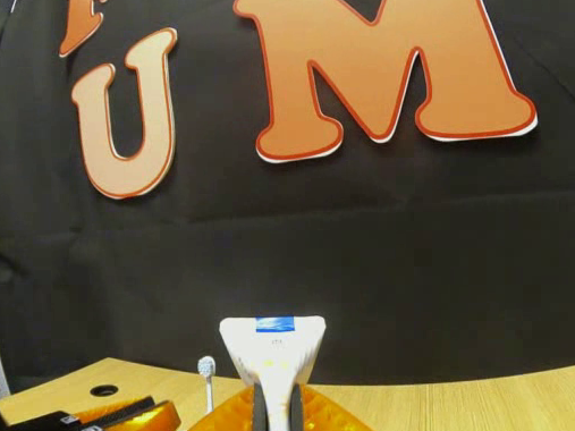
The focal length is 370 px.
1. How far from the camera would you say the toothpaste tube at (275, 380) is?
13.4 cm
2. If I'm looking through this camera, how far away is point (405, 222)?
43.3 cm
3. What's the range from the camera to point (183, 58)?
51.8 cm
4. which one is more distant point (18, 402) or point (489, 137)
point (18, 402)
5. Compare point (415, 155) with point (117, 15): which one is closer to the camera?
point (415, 155)
